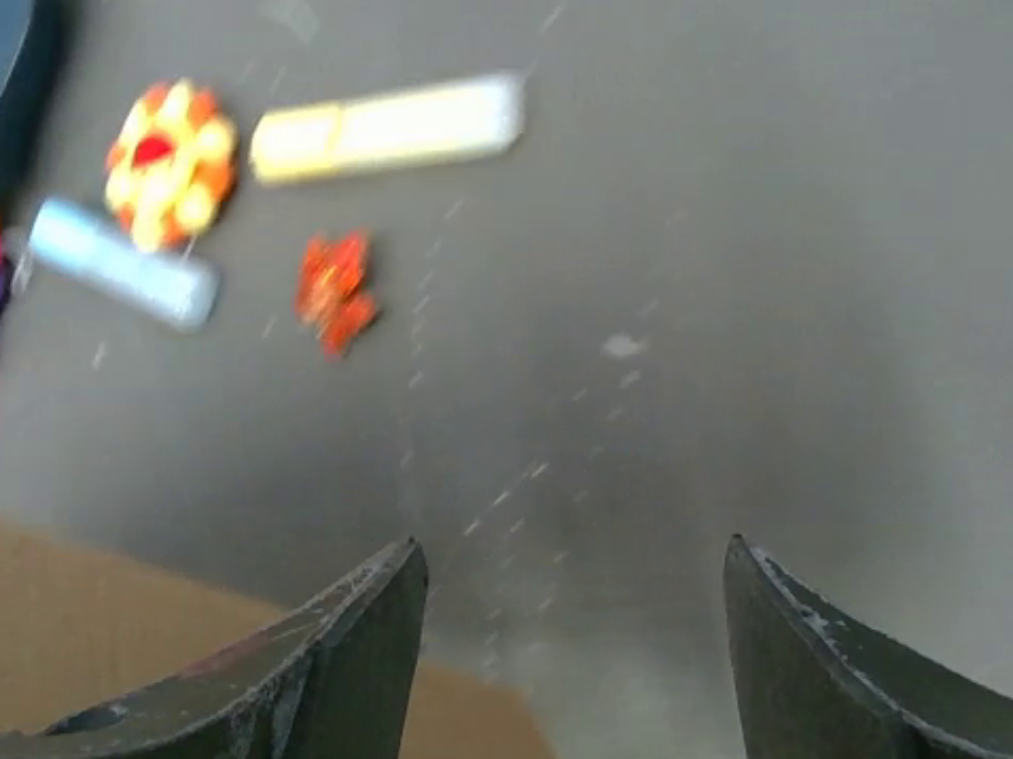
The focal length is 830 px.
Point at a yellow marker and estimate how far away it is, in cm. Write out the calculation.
Pixel: (471, 119)
Edge pixels: (382, 93), (394, 166)
Size in the image = √((394 − 382)² + (166 − 93)²) = 74 px
True size ≈ 2.6 cm
Depth = focal length × true size / size in the image = 830 × 2.6 / 74 = 29.2 cm
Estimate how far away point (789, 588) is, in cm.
11.9
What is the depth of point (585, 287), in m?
0.271
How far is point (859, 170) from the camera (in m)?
0.233
